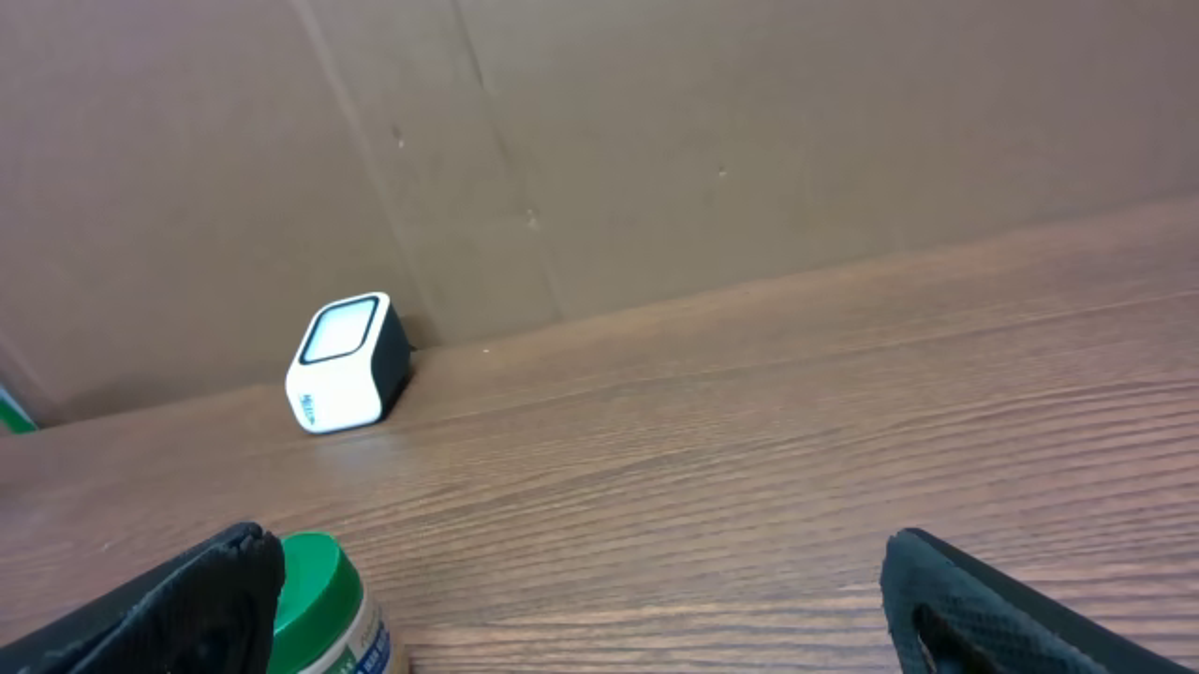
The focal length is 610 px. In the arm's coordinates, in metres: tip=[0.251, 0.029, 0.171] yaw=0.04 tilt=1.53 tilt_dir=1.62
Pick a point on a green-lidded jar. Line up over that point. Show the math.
Green-lidded jar: at (330, 630)
Where the gripper would land: below the picture
Gap right in the picture: about -0.148 m
Gap up in the picture: about 0.101 m
Picture right, in the arm's axes = (cos(yaw), sin(yaw)) = (cos(0.04), sin(0.04)) = (0.999, 0.040)
Picture up, in the arm's axes = (-sin(yaw), cos(yaw)) = (-0.040, 0.999)
Move = gap right * picture right + gap up * picture up = -0.148 * (0.999, 0.040) + 0.101 * (-0.040, 0.999) = (-0.152, 0.095) m
Target = tip + move = (0.251, 0.029) + (-0.152, 0.095) = (0.099, 0.124) m
Length of the move = sqrt((-0.152)^2 + 0.095^2) = 0.179 m
Lined up before moving (within 0.02 m)? 0.179 >= 0.02, so no
